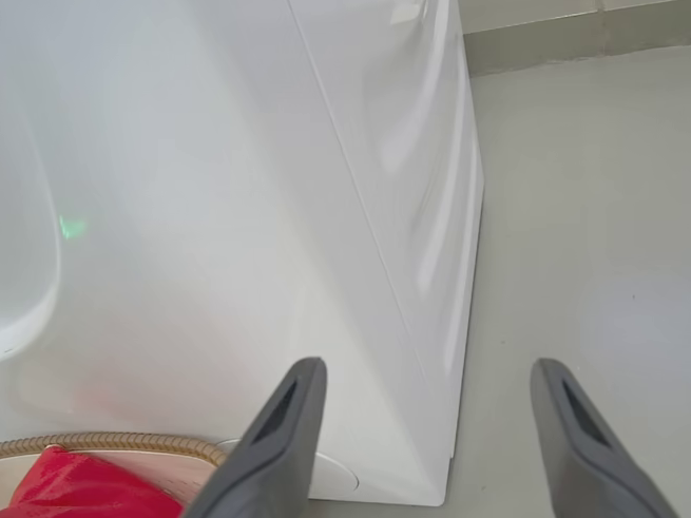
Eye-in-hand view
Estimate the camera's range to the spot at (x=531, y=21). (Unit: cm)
Its depth is about 86.2 cm.
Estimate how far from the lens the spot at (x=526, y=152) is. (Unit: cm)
Somewhere near 71.6 cm.
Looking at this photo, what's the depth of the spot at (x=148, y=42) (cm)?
Around 17.3 cm.
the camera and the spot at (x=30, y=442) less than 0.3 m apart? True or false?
false
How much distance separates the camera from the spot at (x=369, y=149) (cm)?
Roughly 27.3 cm.
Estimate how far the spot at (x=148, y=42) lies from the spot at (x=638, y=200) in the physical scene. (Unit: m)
About 0.570 m, straight-line.
